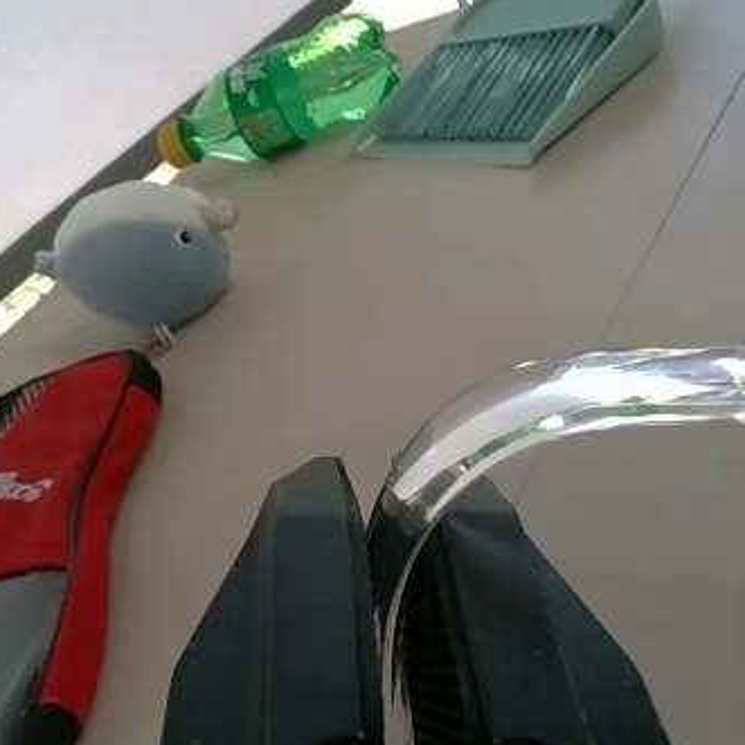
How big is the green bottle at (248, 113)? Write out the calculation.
Physical size ≈ 15.9 cm
Endpoints: (163, 152), (389, 49)
Apparent size = √((389 - 163)² + (152 - 49)²) = 248 px
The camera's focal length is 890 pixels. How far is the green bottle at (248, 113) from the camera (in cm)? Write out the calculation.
Depth = focal length × physical size / apparent size = 890 × 15.9 / 248 = 57.1 cm
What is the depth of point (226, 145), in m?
0.570
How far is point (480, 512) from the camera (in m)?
0.080
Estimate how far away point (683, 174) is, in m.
0.325
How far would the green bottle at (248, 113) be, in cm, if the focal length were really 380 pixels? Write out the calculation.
Depth = focal length × physical size / apparent size = 380 × 15.9 / 248 = 24.4 cm
